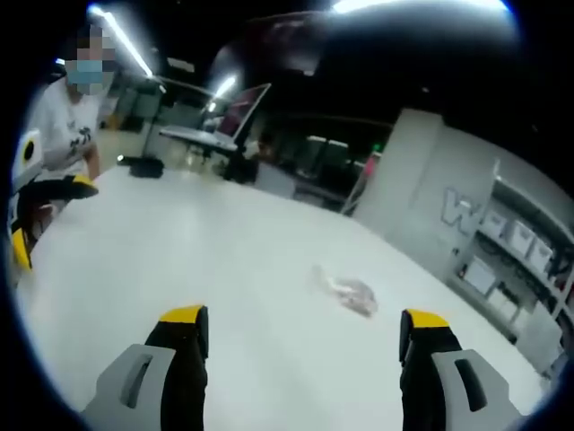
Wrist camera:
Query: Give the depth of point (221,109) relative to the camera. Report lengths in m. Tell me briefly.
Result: From where the picture was taken, point (221,109) is about 3.288 meters away.
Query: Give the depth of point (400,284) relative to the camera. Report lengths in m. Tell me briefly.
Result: From where the picture was taken, point (400,284) is about 0.460 meters away.
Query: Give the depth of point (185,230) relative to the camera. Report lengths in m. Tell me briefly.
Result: From where the picture was taken, point (185,230) is about 0.265 meters away.
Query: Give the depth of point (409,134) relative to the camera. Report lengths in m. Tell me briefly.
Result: From where the picture was taken, point (409,134) is about 2.227 meters away.
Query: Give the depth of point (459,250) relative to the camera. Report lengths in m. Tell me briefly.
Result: From where the picture was taken, point (459,250) is about 1.736 meters away.
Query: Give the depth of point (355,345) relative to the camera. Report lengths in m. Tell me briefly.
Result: From where the picture was taken, point (355,345) is about 0.196 meters away.
